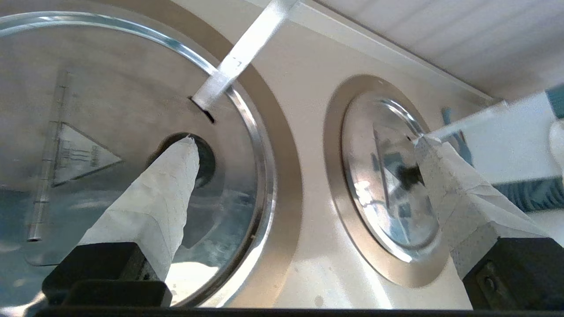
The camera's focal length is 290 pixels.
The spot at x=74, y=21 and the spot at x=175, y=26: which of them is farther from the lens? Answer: the spot at x=175, y=26
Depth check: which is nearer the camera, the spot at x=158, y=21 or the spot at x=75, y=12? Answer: the spot at x=75, y=12
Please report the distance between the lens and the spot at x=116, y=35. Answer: roughly 22.5 centimeters
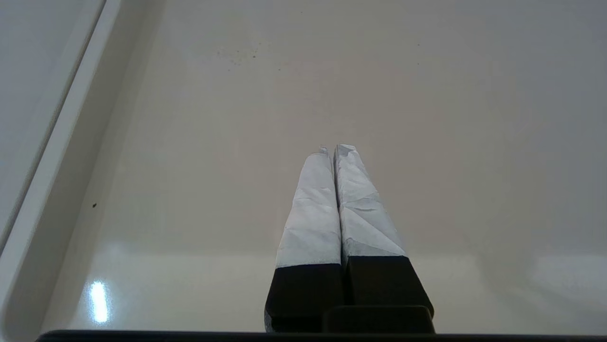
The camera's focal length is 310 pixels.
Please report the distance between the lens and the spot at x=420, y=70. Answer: roughly 24.1 centimeters
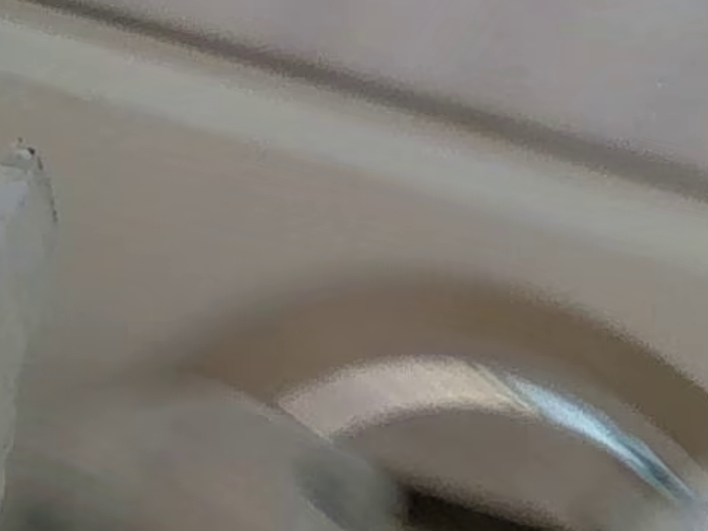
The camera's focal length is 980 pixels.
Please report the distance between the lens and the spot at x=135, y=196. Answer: roughly 36.8 centimeters
